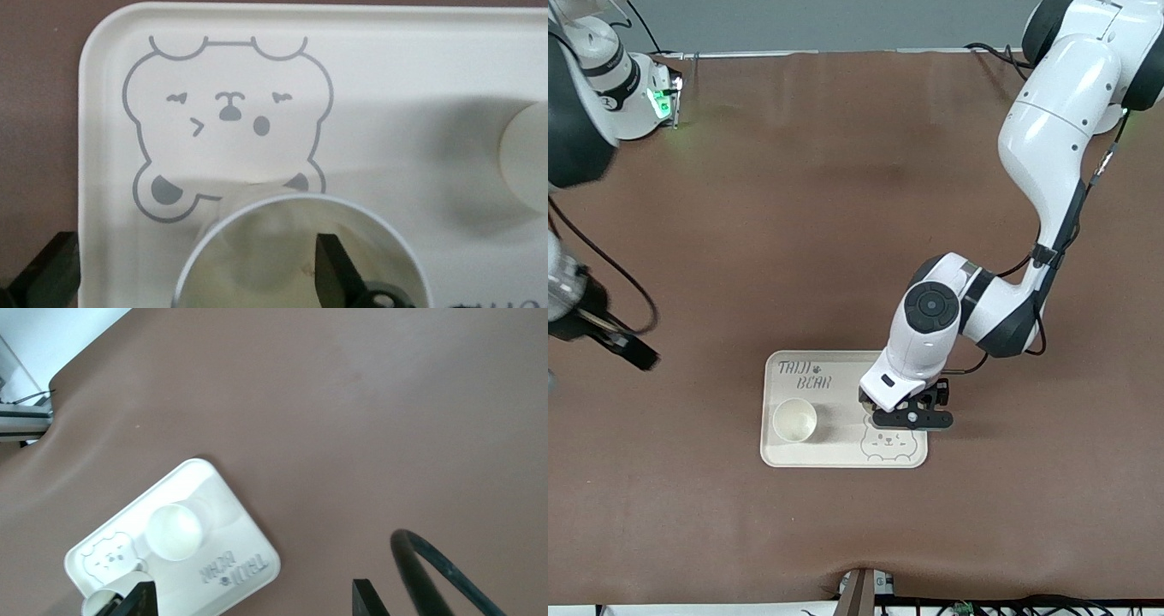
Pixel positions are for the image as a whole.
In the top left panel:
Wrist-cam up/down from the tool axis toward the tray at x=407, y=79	Up.
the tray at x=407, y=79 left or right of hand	Right.
